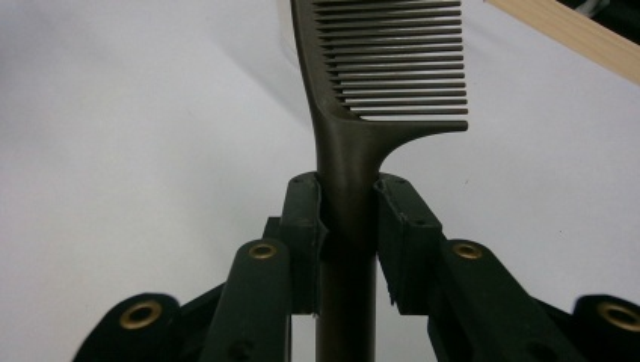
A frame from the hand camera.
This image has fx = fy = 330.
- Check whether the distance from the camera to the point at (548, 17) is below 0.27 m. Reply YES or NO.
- NO
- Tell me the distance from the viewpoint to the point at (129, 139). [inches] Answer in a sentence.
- The camera sees the point at (129, 139) at a depth of 9 in.
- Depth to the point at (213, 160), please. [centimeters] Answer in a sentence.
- The distance from the camera to the point at (213, 160) is 23 cm.
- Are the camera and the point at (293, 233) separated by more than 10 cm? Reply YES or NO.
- NO
